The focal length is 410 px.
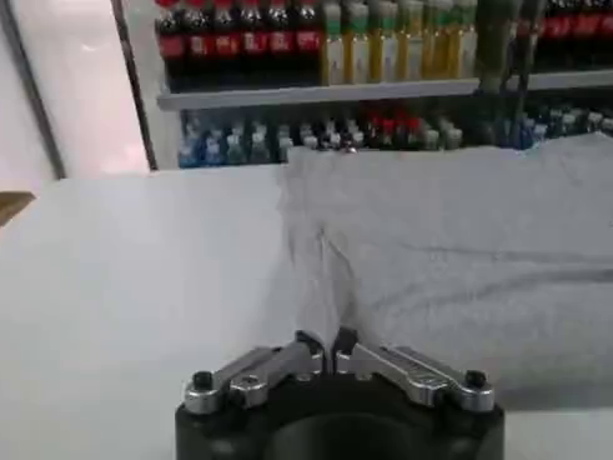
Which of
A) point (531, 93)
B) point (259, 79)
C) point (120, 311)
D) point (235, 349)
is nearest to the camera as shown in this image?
point (235, 349)

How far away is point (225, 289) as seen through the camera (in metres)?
0.269

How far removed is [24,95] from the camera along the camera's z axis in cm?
165.7

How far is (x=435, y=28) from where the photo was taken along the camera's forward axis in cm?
111.0

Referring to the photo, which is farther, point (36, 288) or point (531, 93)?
point (531, 93)

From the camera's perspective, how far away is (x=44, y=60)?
161.3 centimetres

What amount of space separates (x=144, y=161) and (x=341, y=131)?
101.6 centimetres

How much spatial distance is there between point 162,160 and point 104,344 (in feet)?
3.217

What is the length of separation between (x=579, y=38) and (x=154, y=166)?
1220 millimetres

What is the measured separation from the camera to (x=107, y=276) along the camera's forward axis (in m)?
0.286

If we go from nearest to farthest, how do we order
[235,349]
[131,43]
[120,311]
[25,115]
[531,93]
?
1. [235,349]
2. [120,311]
3. [131,43]
4. [531,93]
5. [25,115]

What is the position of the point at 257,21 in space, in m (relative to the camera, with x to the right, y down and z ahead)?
(-0.126, -0.535, 1.062)

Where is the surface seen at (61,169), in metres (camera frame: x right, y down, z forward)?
(-1.082, -0.267, 1.799)

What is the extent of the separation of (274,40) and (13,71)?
1.219 meters

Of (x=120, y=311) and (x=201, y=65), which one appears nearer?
(x=120, y=311)

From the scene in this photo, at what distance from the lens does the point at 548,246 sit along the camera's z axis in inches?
11.32

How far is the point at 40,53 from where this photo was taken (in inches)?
63.00

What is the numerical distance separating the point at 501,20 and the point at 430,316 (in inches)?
42.61

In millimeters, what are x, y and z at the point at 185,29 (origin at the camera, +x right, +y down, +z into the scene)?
(-313, -518, 1062)

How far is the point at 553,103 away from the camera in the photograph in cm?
136.7

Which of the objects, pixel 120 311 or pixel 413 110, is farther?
pixel 413 110

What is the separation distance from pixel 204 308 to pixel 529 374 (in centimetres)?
18.0

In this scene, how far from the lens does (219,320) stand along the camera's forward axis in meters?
0.243
